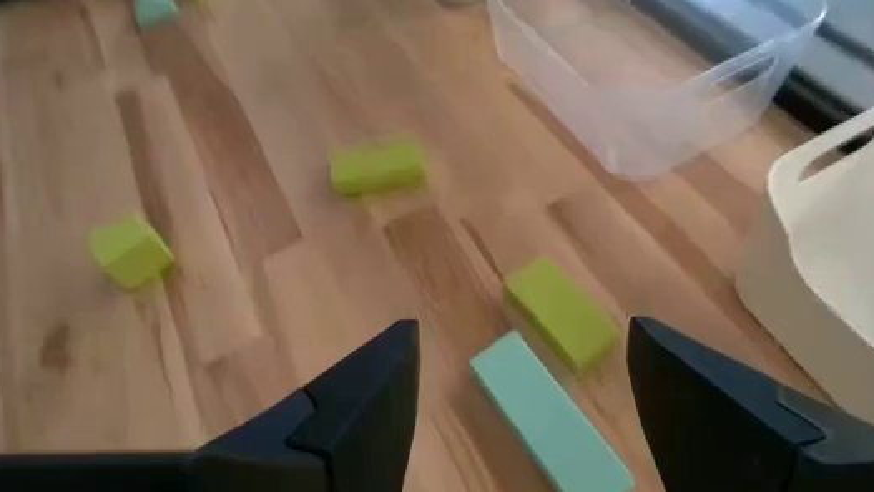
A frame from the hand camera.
Question: If a sheet were pulled sideways across the picture so it covered the small yellow-green block at (378,168) before the teal block at (589,472), which side would it come from, right or left?
a. left b. right
Answer: a

Question: If this image were mirrored left-to-right, would the teal block at (589,472) then be to the left or right of the small yellow-green block at (378,168)?
a. left b. right
Answer: a

